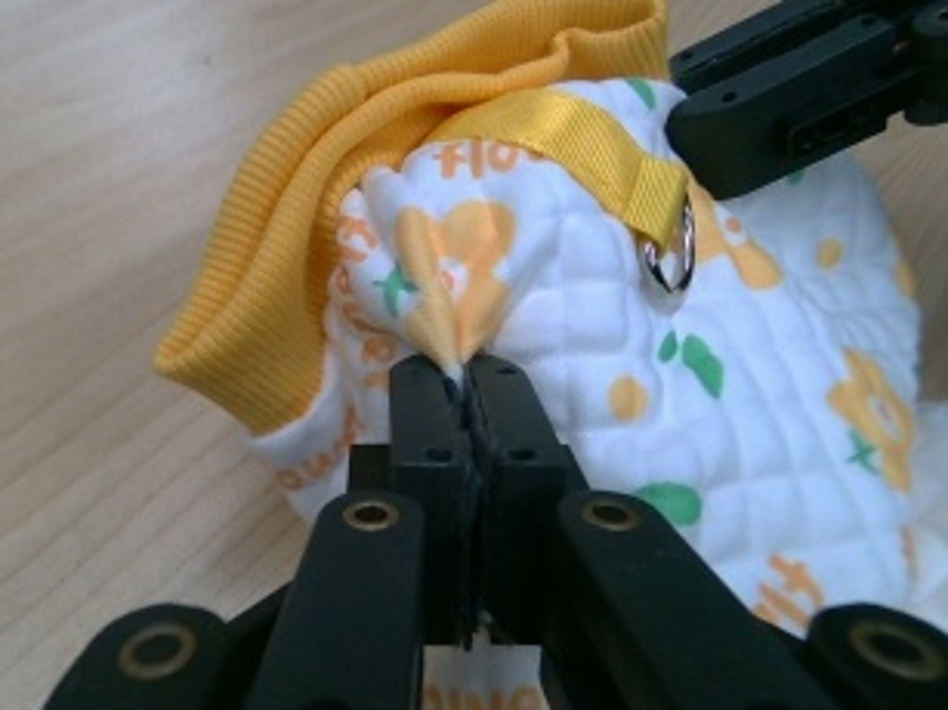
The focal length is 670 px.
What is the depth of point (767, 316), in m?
0.108
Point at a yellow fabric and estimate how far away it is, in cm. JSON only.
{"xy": [538, 118], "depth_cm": 10.0}
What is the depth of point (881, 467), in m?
0.101
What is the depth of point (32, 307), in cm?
18.7
